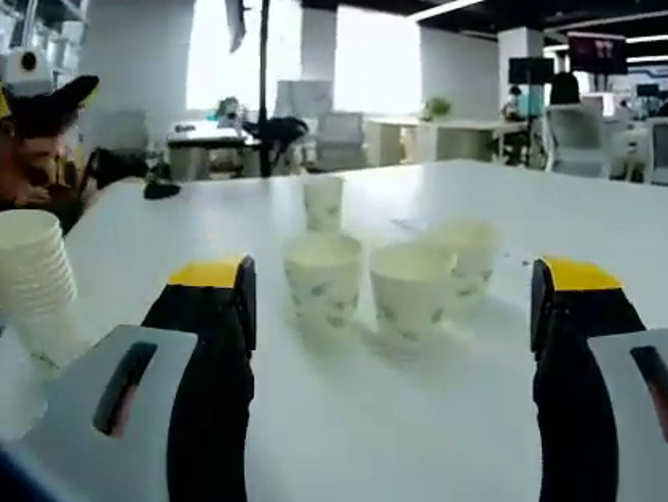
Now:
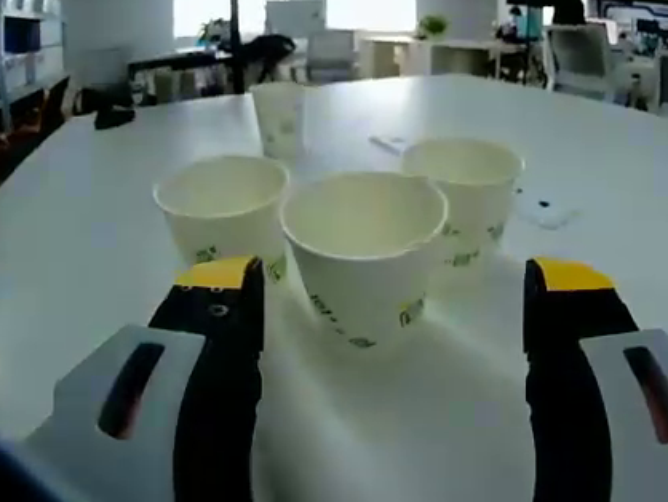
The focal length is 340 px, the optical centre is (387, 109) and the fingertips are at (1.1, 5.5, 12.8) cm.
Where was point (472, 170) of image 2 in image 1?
[481, 238]
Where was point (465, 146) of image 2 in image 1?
[477, 224]
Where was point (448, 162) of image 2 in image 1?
[462, 238]
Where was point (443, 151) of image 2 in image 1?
[458, 230]
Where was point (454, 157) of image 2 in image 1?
[469, 231]
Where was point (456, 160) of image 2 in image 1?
[470, 233]
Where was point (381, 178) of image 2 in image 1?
[415, 246]
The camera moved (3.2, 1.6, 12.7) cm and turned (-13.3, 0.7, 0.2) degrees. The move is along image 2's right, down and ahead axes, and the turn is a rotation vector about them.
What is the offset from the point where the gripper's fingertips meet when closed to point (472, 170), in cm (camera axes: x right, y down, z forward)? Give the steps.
In image 1: (481, 238)
Lens distortion: too large to triangulate
Depth ≈ 19.9 cm
Right of the camera ≈ 5.1 cm
Down from the camera ≈ 3.7 cm
Offset = (right, down, depth) - fingertips = (5.1, 3.7, 19.9) - (1.1, 5.5, 12.8) = (4.0, -1.8, 7.1) cm
If I closed now, would that point be between the fingertips? no
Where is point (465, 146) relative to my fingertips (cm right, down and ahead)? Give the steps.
In image 1: (477, 224)
Lens distortion: small
Without the rotation = (477, 224) rotated by (13.3, -0.7, -0.2) degrees = (469, 141)
Parallax in y = 141 - 146 = -5 px, too small to triangulate
Depth ≈ 20.8 cm
Right of the camera = (x - centre x) * depth / focal length = (465 - 387) * 20.8 / 340 = 4.8 cm
Down from the camera = (y - centre y) * depth / focal length = (146 - 109) * 20.8 / 340 = 2.3 cm
Offset = (right, down, depth) - fingertips = (4.8, 2.3, 20.8) - (1.1, 5.5, 12.8) = (3.7, -3.2, 8.0) cm
If I closed now, would that point be between the fingertips? no
